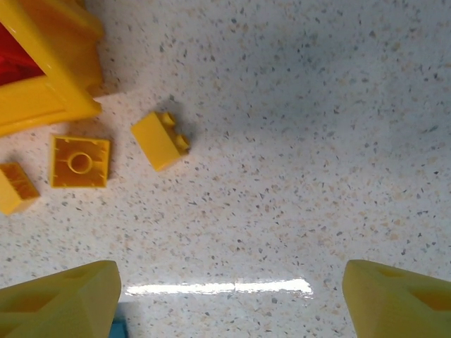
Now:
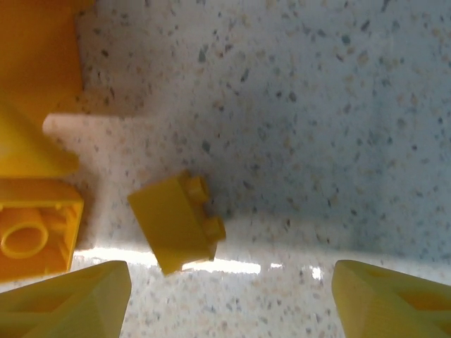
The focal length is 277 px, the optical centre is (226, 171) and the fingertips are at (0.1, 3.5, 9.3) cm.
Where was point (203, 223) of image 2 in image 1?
[174, 139]
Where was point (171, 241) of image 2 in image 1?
[156, 150]
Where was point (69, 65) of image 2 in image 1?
[94, 68]
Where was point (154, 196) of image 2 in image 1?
[143, 124]
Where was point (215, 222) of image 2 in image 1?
[181, 138]
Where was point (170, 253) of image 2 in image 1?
[157, 157]
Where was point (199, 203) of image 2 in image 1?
[170, 127]
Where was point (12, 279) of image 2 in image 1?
[74, 186]
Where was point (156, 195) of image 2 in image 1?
[144, 124]
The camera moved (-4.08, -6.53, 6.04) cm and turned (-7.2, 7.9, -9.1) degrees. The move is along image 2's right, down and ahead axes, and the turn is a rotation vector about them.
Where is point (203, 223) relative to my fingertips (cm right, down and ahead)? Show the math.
Same point in image 1: (174, 139)
Lens distortion: small
With the camera's turn undone = (174, 139) rotated by (7.2, -7.9, 9.1) degrees = (140, 90)
Shift in y = 90 − 223 = -133 px
Pixels from centre = 90 − 171 = -81 px
Depth = (focal length × move down − pixels from centre × move ahead) ÷ shift = (277 × (-6.53) − (-81) × 6.04) ÷ (-133) = (-1808.81 − (-489.24)) ÷ (-133) = -1319.57 ÷ (-133) = 9.9 cm
Right of the camera = (x − centre x) × depth ÷ focal length = (203 − 226) × 9.9 ÷ 277 = -0.8 cm
Down from the camera = (y − centre y) × depth ÷ focal length = (223 − 171) × 9.9 ÷ 277 = 1.9 cm
Offset = (right, down, depth) − fingertips = (-0.8, 1.9, 9.9) − (0.1, 3.5, 9.3) = (-0.9, -1.6, 0.6) cm
Would closing now pinch that exact spot? maybe
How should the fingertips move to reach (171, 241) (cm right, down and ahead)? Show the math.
Same point in image 1: (156, 150)
Lens distortion: small
With the camera's turn undone = (156, 150) rotated by (7.2, -7.9, 9.1) degrees = (119, 98)
Shift in y = 98 − 241 = -143 px
Pixels from centre = 98 − 171 = -73 px
Depth = (focal length × move down − pixels from centre × move ahead) ÷ shift = (277 × (-6.53) − (-73) × 6.04) ÷ (-143) = (-1808.81 − (-440.92)) ÷ (-143) = -1367.89 ÷ (-143) = 9.6 cm
Right of the camera = (x − centre x) × depth ÷ focal length = (171 − 226) × 9.6 ÷ 277 = -1.9 cm
Down from the camera = (y − centre y) × depth ÷ focal length = (241 − 171) × 9.6 ÷ 277 = 2.4 cm
Offset = (right, down, depth) − fingertips = (-1.9, 2.4, 9.6) − (0.1, 3.5, 9.3) = (-2.0, -1.1, 0.3) cm
Would closing now pinch that exact spot? maybe
